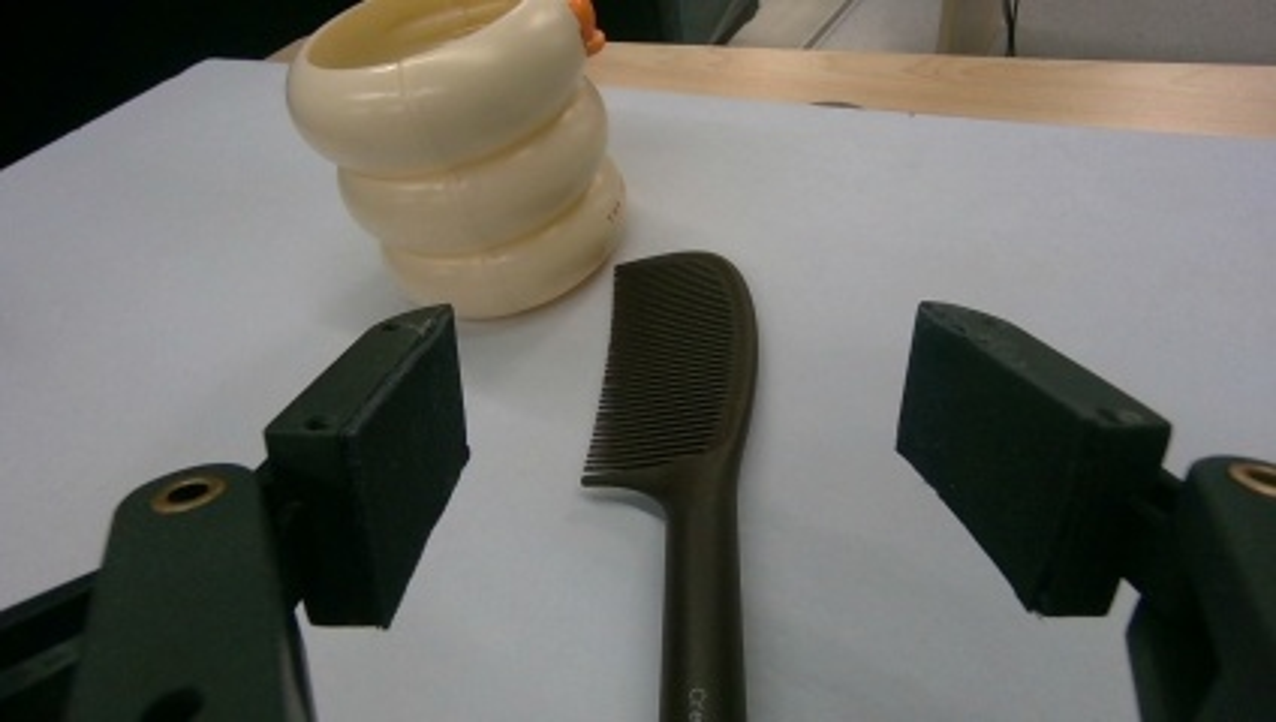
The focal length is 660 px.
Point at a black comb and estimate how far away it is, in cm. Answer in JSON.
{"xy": [672, 428], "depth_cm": 19.6}
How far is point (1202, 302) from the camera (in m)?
0.195
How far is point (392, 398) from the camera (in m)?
0.080
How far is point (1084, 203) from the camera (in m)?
0.236
